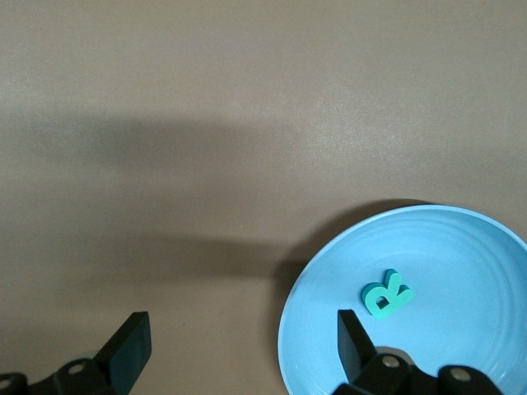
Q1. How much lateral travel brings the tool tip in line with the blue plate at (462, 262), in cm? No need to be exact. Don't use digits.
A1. right by sixteen centimetres

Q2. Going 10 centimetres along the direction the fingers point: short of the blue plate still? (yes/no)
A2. no

